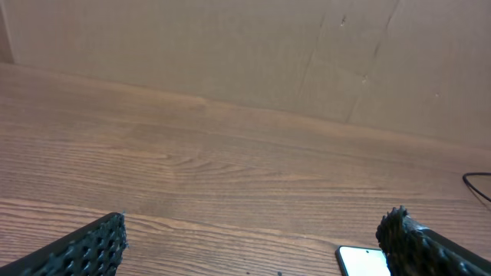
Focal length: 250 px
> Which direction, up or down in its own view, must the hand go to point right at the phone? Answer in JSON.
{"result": "down"}
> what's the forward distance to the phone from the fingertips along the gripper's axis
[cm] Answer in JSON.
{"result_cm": 12.3}
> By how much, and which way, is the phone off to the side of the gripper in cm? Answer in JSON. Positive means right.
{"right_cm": 13.4}
